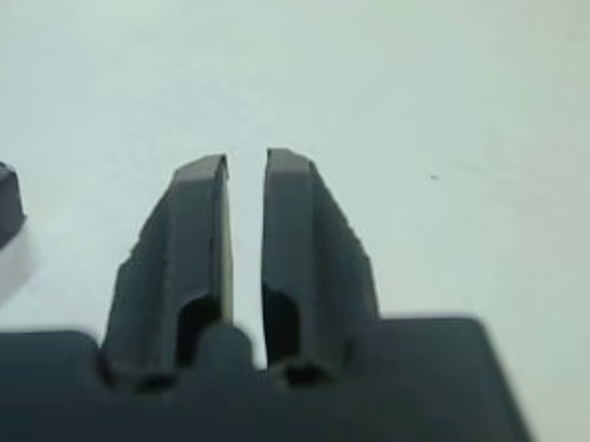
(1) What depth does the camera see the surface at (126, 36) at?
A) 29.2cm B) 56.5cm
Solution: A)
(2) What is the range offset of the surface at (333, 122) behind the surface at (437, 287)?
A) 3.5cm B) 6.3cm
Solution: B)
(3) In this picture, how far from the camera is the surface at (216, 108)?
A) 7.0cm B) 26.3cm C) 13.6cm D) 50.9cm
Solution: B)
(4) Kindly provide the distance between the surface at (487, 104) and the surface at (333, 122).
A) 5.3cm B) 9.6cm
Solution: B)
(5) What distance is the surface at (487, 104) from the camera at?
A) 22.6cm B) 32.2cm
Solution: B)
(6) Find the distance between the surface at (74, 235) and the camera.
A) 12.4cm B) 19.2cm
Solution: B)
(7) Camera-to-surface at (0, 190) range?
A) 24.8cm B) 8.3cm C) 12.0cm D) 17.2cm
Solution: D)
